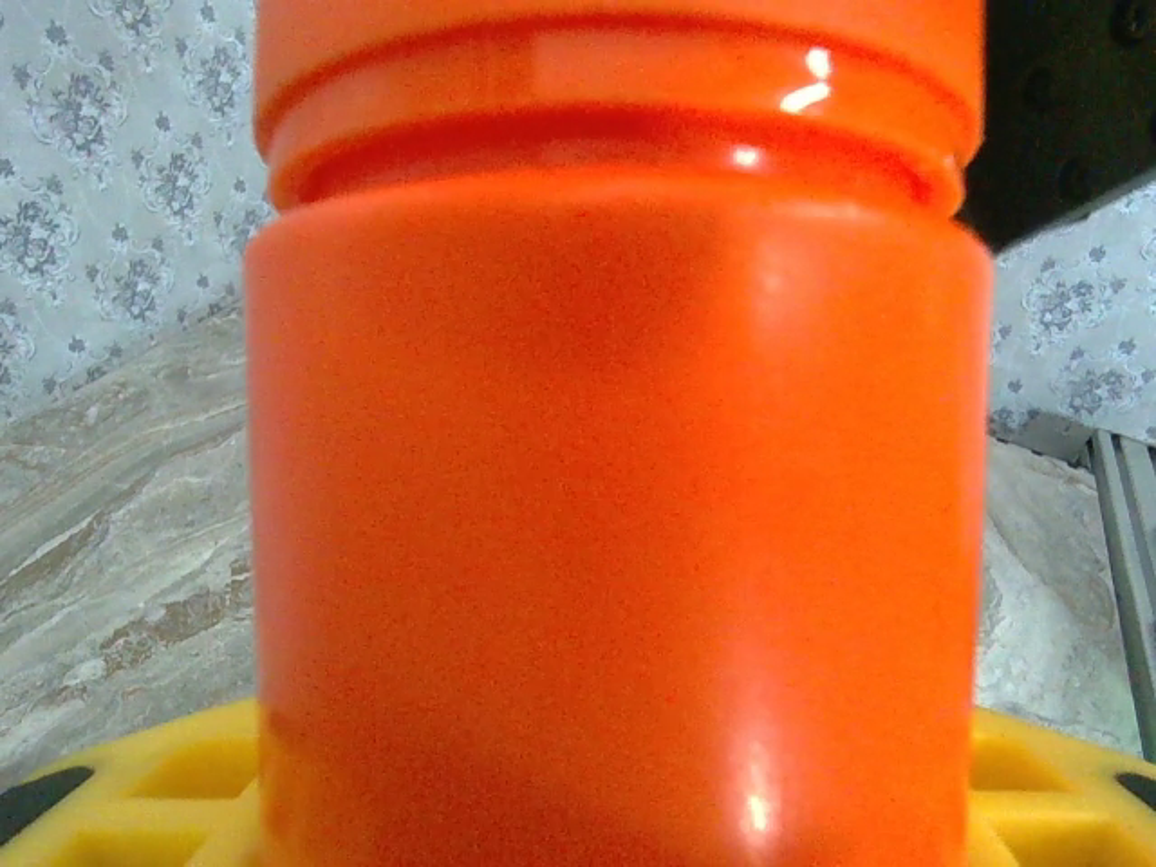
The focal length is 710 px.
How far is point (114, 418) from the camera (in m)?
0.48
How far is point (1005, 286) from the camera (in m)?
0.60
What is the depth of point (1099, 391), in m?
0.61
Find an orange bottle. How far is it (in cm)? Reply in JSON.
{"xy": [620, 284], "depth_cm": 4.2}
